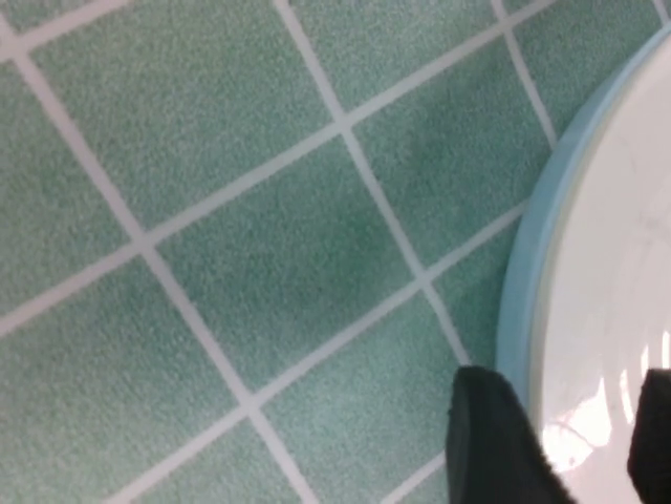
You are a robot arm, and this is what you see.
depth from camera for the point at [282, 324]
Measure in m. Return JSON. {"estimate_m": 0.16}
depth from camera for the point at [216, 109]
Measure in m. Return JSON. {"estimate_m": 0.15}
depth from camera for the point at [158, 26]
Measure in m. Return JSON. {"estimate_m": 0.14}
depth from camera for the point at [425, 414]
Measure in m. Return JSON. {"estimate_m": 0.17}
depth from camera for the point at [297, 93]
Measure in m. Return JSON. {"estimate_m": 0.15}
